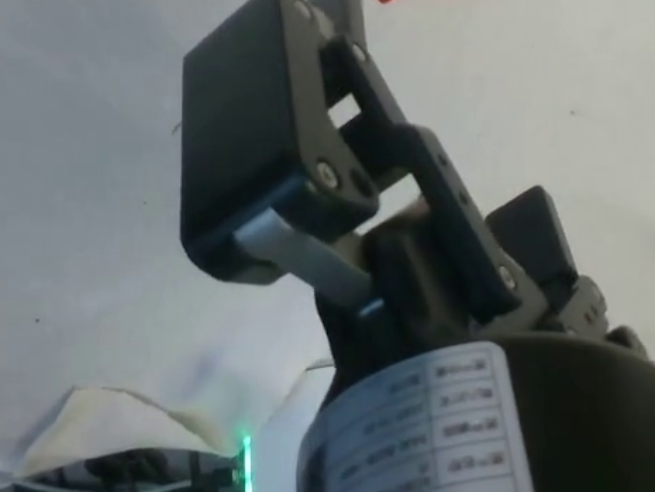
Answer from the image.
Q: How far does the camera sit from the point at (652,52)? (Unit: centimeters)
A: 46.9cm.
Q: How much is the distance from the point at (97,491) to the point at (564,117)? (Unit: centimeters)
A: 53.8cm.
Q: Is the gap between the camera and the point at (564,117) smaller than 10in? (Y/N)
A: N.
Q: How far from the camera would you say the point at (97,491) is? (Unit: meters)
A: 0.787m.
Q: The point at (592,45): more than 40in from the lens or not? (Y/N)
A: N.
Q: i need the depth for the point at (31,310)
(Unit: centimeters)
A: 60.5cm.
